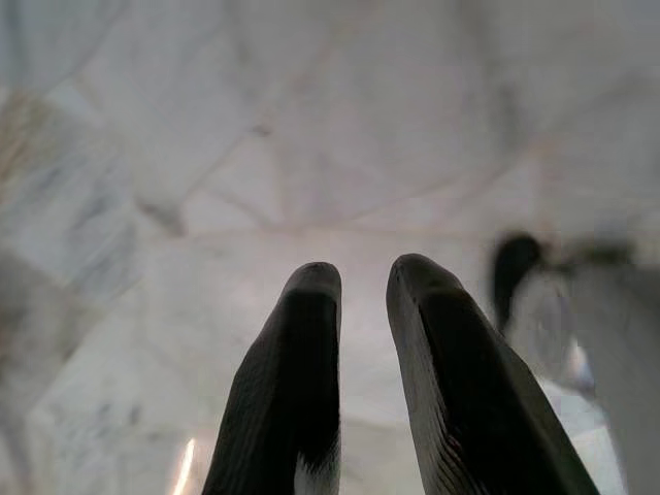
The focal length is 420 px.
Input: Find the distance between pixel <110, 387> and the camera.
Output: Approx. 36 inches
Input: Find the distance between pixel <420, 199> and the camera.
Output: Approx. 26 inches
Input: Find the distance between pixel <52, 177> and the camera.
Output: Approx. 35 inches
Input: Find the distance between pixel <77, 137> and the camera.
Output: Approx. 34 inches
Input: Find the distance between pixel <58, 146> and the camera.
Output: Approx. 34 inches
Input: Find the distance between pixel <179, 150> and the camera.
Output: Approx. 32 inches
